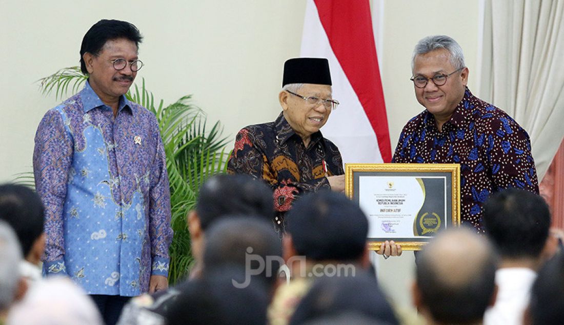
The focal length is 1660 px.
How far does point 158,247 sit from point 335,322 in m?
5.92

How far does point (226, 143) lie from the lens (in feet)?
39.9

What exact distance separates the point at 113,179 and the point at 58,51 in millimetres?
3401

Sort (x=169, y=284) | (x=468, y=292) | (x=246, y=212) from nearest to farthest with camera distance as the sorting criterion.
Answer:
1. (x=468, y=292)
2. (x=246, y=212)
3. (x=169, y=284)

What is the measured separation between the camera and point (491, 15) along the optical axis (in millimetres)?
12891

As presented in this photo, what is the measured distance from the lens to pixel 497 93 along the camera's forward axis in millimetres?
12547

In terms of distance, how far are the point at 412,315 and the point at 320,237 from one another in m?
0.66

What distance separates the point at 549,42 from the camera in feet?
40.9

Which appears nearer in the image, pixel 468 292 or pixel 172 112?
pixel 468 292

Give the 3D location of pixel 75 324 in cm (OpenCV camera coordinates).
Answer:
(-45, 35, 362)

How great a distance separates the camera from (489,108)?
9156 millimetres

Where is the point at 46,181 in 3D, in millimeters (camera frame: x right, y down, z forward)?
(-1183, 97, 8344)

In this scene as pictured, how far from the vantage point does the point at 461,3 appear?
1314cm

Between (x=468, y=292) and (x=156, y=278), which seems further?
(x=156, y=278)

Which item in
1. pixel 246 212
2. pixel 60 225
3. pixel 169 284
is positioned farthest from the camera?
pixel 169 284

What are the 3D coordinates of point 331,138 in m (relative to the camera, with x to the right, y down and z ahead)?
(0.37, -0.18, 12.36)

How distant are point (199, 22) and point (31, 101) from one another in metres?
1.55

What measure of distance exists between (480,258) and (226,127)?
8.35 m

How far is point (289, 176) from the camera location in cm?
901

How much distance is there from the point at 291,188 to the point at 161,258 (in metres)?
0.85

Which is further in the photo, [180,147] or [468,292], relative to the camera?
[180,147]

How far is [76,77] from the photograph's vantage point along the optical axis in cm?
1161

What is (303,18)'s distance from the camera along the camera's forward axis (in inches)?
511
